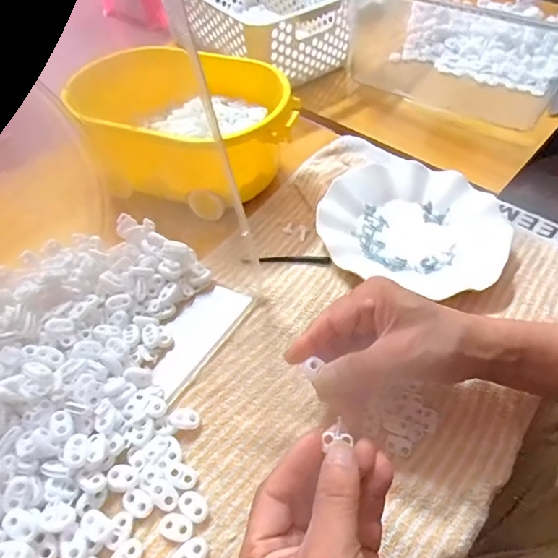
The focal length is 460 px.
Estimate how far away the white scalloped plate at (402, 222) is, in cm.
47.1
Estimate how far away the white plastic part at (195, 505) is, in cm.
31.3
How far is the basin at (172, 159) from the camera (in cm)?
50.4
